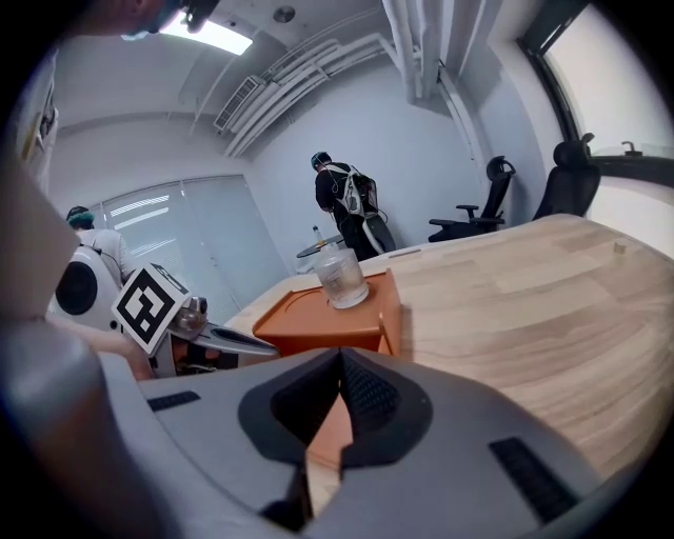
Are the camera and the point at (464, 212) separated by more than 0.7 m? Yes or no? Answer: yes
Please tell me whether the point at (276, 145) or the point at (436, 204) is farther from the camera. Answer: Of the point at (276, 145) and the point at (436, 204), the one sitting further away is the point at (276, 145).
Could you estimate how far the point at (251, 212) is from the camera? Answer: From where the picture was taken, the point at (251, 212) is about 2.31 m away.
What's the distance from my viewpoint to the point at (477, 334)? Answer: The distance between the camera and the point at (477, 334) comes out to 0.16 m.
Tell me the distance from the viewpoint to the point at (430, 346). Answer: The point at (430, 346) is at a depth of 0.18 m.
